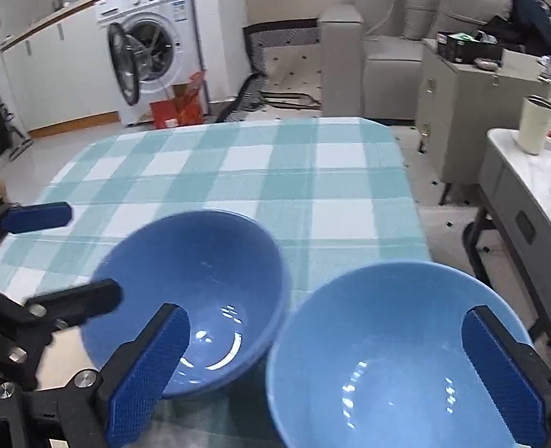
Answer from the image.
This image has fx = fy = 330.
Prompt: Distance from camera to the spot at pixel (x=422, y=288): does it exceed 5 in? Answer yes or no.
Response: Yes

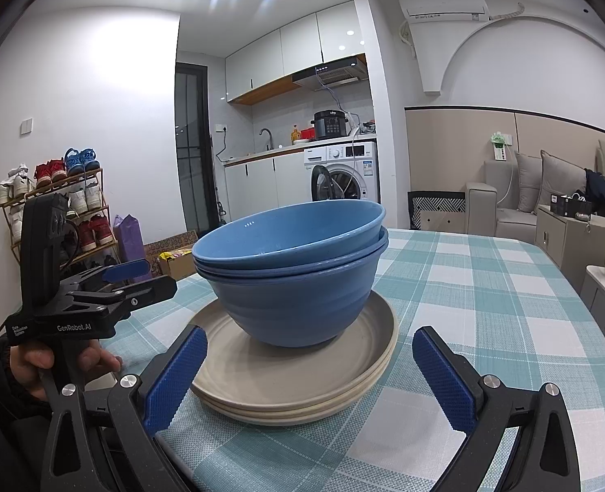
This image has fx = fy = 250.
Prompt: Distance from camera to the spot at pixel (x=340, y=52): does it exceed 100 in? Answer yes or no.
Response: No

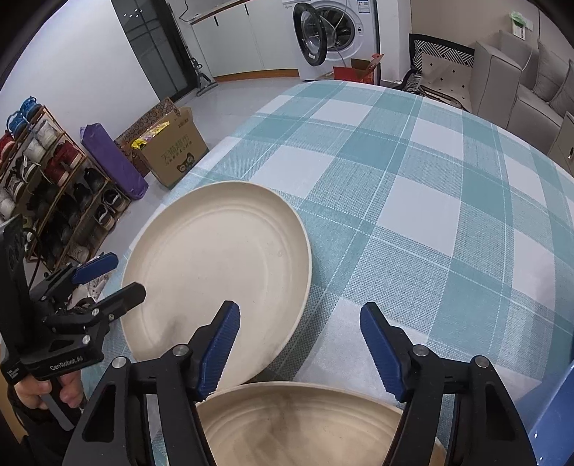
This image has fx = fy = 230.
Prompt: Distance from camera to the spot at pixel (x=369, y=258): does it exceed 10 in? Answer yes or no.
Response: No

